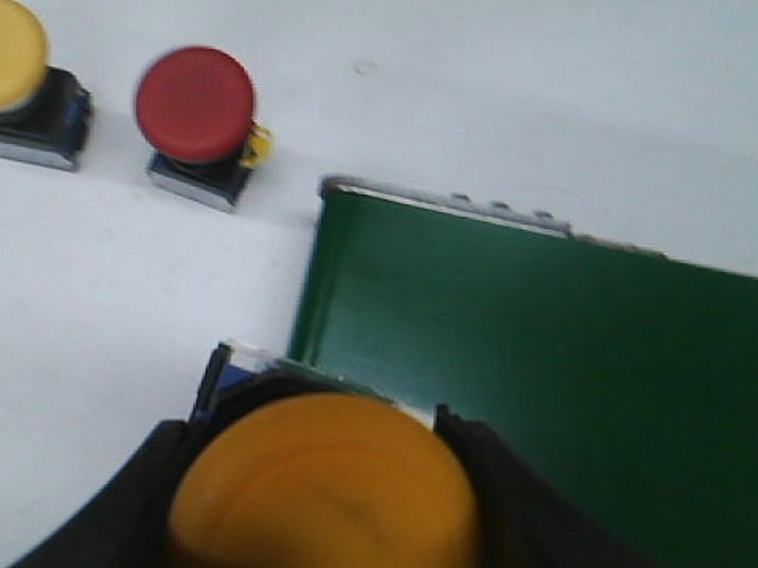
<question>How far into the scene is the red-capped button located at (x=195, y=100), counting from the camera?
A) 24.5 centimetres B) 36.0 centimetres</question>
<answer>A) 24.5 centimetres</answer>
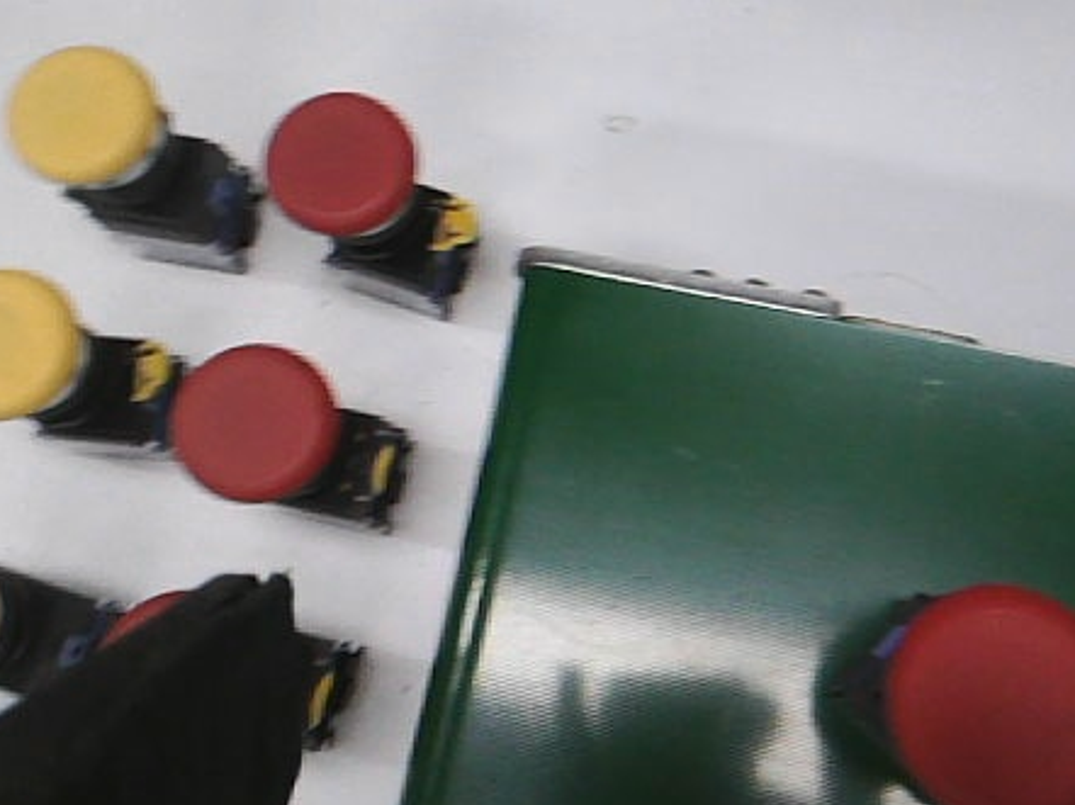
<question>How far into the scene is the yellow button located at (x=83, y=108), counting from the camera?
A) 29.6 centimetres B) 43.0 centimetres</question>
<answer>A) 29.6 centimetres</answer>
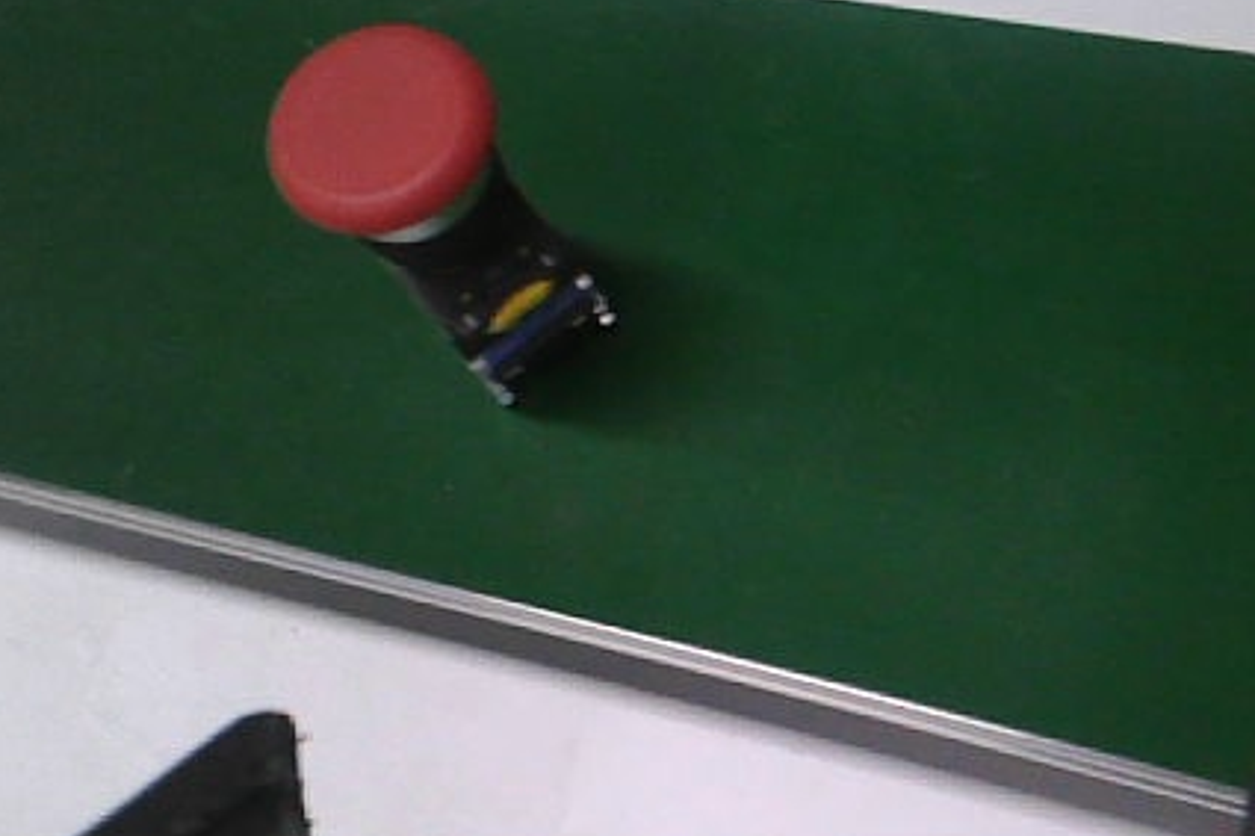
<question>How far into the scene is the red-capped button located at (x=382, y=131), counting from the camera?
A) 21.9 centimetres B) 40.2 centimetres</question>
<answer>A) 21.9 centimetres</answer>
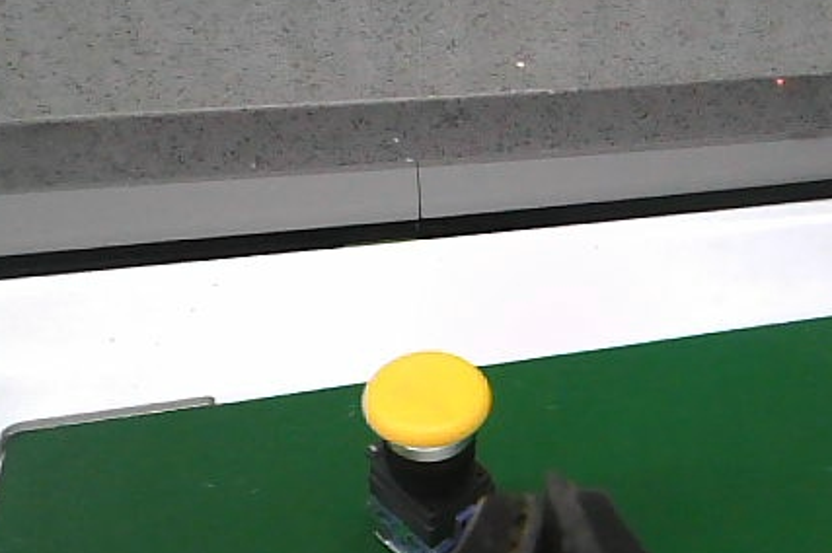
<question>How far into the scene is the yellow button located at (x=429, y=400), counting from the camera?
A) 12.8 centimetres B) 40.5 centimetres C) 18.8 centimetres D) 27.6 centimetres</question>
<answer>D) 27.6 centimetres</answer>
